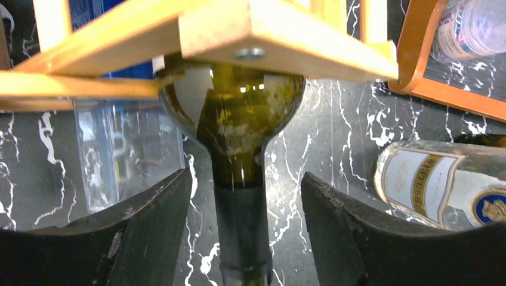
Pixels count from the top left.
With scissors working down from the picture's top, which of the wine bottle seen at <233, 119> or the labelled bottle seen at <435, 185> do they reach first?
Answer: The wine bottle.
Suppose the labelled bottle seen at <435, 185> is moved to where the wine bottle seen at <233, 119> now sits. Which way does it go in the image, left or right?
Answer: Left.
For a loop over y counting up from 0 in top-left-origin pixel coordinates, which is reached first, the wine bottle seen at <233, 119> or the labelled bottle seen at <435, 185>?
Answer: The wine bottle.
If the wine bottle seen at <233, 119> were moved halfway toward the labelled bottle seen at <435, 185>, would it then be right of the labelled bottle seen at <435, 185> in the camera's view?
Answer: No.
